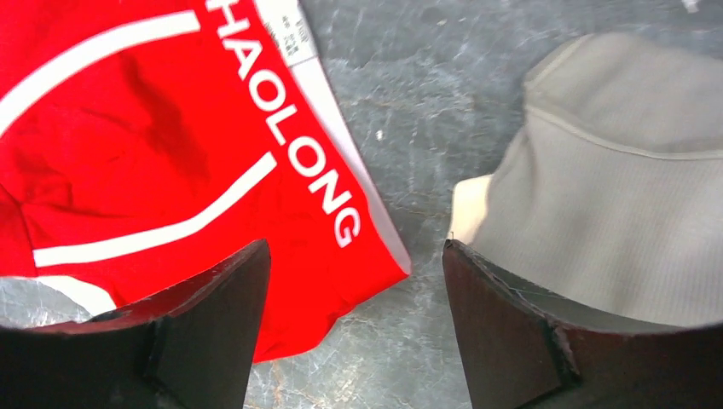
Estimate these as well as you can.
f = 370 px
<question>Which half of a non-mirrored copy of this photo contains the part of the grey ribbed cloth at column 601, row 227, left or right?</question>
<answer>Right.</answer>
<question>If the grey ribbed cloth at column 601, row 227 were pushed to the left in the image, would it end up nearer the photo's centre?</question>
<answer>Yes.</answer>
